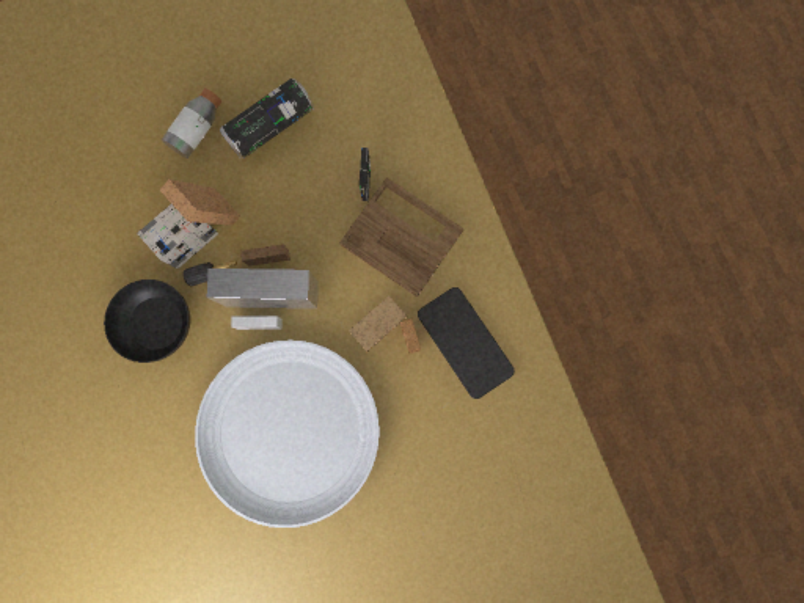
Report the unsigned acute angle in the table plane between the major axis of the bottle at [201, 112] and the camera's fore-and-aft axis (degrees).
32
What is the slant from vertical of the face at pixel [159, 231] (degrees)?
90
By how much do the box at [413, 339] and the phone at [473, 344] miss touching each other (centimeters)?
1.2
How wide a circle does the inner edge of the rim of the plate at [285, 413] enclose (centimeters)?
24.4
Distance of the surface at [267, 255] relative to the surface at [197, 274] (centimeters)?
10.6
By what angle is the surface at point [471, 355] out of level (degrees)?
0
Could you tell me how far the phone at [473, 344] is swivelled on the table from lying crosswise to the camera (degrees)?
57
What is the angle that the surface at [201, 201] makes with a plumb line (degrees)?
19
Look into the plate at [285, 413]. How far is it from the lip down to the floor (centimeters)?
2.1
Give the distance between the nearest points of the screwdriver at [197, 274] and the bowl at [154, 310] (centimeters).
1.6
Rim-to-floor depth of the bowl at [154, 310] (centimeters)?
3.4
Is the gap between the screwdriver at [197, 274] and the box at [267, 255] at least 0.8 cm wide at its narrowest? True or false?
true
